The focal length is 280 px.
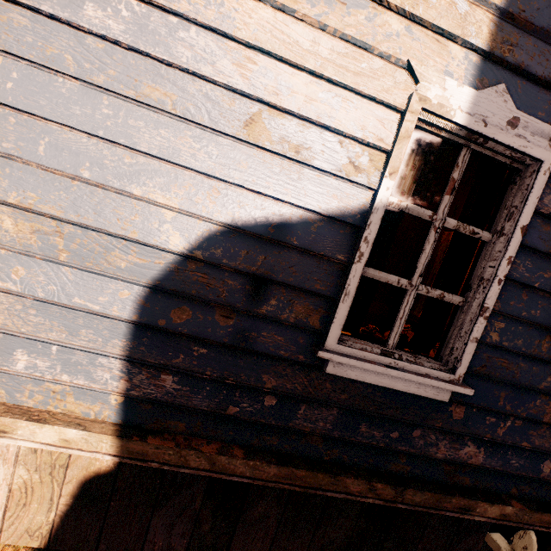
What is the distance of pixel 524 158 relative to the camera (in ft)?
5.23

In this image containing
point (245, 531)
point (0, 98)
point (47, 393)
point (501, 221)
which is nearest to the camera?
point (0, 98)

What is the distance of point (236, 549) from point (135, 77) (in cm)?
295

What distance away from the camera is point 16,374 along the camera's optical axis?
4.73 feet

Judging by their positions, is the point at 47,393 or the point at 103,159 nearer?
the point at 103,159

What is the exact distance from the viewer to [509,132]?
60.2 inches

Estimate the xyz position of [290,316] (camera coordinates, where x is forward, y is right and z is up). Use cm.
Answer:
(158, 9, -23)

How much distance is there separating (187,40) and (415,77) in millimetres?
1155

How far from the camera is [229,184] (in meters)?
1.43

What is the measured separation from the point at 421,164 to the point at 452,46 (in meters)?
0.58

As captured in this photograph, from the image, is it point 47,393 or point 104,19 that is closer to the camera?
point 104,19

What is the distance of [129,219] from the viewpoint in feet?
4.57

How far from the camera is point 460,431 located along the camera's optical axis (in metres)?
1.85

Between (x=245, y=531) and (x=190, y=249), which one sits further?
(x=245, y=531)

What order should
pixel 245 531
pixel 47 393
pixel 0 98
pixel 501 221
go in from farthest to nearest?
pixel 245 531, pixel 501 221, pixel 47 393, pixel 0 98

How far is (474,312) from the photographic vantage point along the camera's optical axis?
171 centimetres

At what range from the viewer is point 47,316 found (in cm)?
142

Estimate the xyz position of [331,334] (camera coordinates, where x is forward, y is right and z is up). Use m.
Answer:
(1.58, 0.32, -0.34)

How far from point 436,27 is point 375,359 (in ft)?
5.92

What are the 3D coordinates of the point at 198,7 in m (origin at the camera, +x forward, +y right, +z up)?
(1.28, -0.36, 1.24)

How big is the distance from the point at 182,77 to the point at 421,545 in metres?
3.52

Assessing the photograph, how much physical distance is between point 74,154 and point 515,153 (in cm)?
235

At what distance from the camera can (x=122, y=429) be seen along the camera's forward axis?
1525mm
